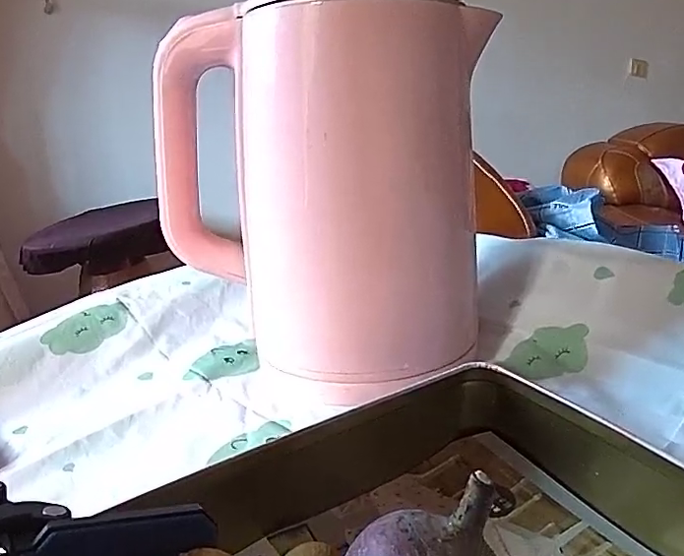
> Report the depth value at the spot at pixel (251,118). [millimeters] Tell me briefly.
Maybe 320 mm.
> quick check: the spot at pixel (430,168) or the spot at pixel (135,197) closer to cam? Tell me briefly.
The spot at pixel (430,168) is nearer the lens.
> Does the camera see the spot at pixel (31,57) from a shorter distance than the spot at pixel (397,316)?
No
> how far away is the spot at pixel (135,197) from the spot at pixel (397,316)
[millimeters] Tell me briefly.
They're about 2192 mm apart.
> Of the spot at pixel (31,483) and the spot at pixel (578,202), which sits deeper in the scene? Tell me briefly.
I'd go with the spot at pixel (578,202).
> Please compute the straight-line distance between the spot at pixel (31,57) and the spot at pixel (31,483). [millimeters] Tell me briefly.
It's about 2315 mm.
> How far apart, point to point, are the spot at pixel (430,168) and the spot at pixel (578,202)? [millimeters] Tell me briefly.
About 1155 mm, straight-line.
